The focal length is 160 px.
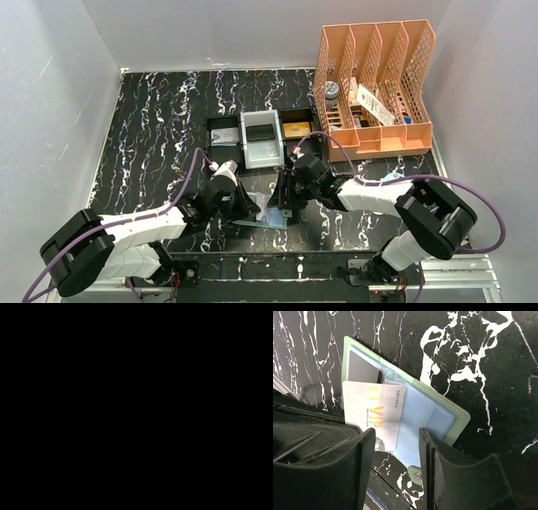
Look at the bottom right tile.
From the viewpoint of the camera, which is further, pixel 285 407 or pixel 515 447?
pixel 285 407

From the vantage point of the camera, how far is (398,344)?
145mm

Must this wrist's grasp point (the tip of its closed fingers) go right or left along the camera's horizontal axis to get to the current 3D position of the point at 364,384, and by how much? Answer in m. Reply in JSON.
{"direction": "left", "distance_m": 0.027}

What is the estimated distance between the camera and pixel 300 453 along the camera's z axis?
16.0 cm

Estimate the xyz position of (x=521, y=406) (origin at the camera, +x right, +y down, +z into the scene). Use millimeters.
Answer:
(72, -3, 100)

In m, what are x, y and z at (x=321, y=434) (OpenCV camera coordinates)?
(-0.080, 0.022, 0.154)

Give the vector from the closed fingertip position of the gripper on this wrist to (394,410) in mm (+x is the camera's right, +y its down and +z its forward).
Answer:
(-2, -18, 10)

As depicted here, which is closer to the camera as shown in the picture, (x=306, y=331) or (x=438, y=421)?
(x=438, y=421)

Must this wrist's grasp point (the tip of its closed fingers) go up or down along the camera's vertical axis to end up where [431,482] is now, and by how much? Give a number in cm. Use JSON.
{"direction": "down", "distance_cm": 2.2}

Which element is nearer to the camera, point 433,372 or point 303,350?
point 433,372

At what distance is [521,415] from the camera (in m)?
0.102

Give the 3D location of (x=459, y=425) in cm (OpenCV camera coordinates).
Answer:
(4.3, 1.1, 13.0)

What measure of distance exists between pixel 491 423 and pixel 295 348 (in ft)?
1.135

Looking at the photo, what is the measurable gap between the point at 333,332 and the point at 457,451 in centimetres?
20.6

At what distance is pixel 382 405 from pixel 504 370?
101mm

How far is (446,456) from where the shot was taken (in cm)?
8.0

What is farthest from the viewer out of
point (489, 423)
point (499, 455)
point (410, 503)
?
point (410, 503)

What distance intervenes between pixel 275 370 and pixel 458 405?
1.728ft

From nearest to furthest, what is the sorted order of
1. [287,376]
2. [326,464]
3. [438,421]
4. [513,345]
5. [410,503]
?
[326,464]
[513,345]
[438,421]
[410,503]
[287,376]

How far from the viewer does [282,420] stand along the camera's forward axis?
0.441ft

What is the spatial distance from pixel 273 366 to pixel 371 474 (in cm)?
41.2

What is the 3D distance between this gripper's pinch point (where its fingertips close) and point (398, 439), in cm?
3.2

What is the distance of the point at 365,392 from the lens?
14.3cm

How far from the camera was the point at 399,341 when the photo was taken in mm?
143

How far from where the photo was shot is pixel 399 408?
15.8 centimetres

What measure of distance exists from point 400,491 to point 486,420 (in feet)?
0.552

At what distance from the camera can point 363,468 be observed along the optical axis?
0.107 m
